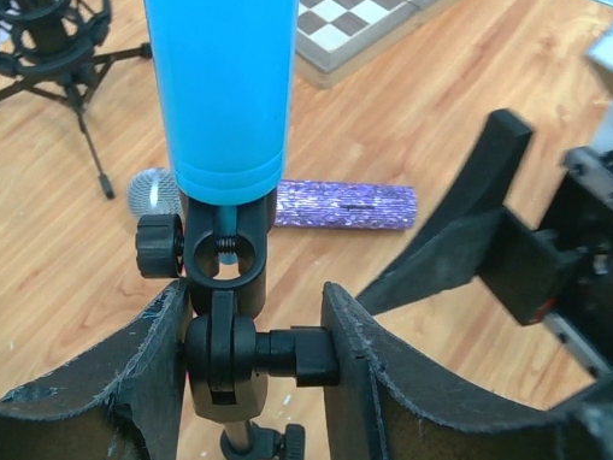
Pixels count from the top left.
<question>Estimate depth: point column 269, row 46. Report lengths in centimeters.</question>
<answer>10.9 cm</answer>
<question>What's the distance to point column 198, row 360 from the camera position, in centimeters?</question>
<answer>12.0 cm</answer>
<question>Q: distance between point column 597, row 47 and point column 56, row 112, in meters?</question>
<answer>0.486 m</answer>
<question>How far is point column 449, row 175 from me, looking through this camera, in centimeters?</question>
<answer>49.4 cm</answer>
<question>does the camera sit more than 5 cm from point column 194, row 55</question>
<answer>yes</answer>
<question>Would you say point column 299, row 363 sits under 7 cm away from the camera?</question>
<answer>no</answer>
